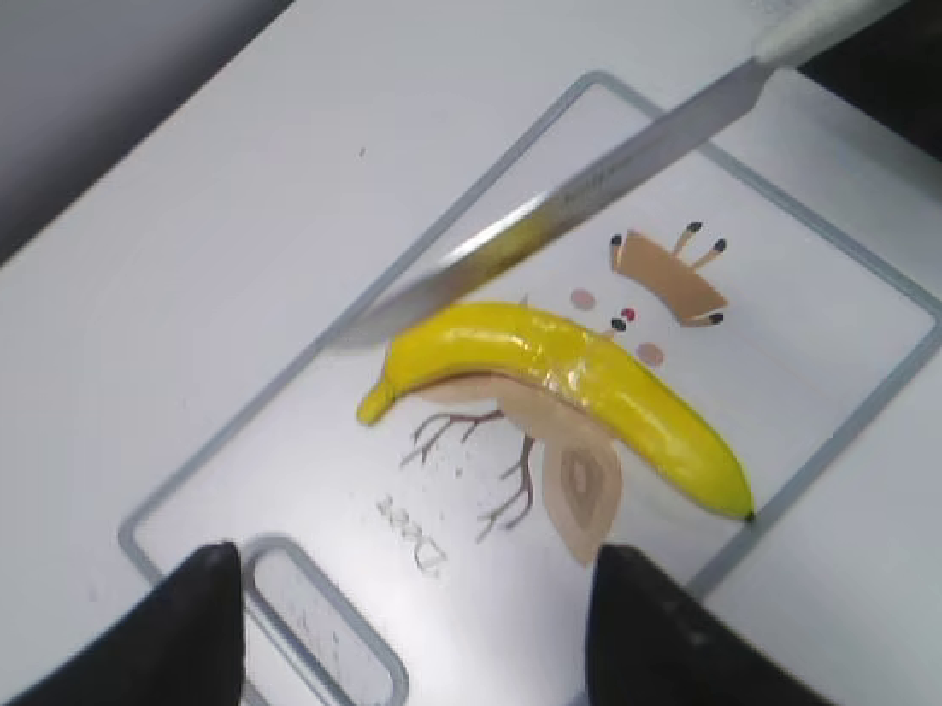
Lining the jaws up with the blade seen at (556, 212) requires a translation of seventy-seven millimetres right and four millimetres up.
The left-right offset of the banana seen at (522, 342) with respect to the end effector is fifty-three millimetres right.
